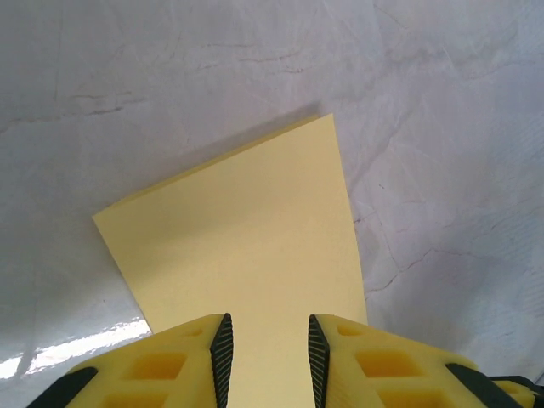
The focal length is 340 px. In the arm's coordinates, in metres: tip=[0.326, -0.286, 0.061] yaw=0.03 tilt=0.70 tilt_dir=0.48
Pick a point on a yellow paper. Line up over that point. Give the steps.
Yellow paper: at (246, 237)
Spot straight below the gripper: (202, 283)
Error right in the image ≈ 0.019 m
Error up in the image ≈ 0.014 m
Image right, in the arm's axes = (cos(yaw), sin(yaw)) = (cos(0.03), sin(0.03)) = (1.000, 0.030)
Image up, in the arm's axes = (-sin(yaw), cos(yaw)) = (-0.030, 1.000)
Move = error right * image right + error up * image up = 0.019 * (1.000, 0.030) + 0.014 * (-0.030, 1.000) = (0.019, 0.015) m
New position = tip + move = (0.326, -0.286) + (0.019, 0.015) = (0.345, -0.271) m
Length of the move = sqrt(0.019^2 + 0.015^2) = 0.024 m
Lined up already (within 0.02 m)? 0.024 >= 0.02, so no
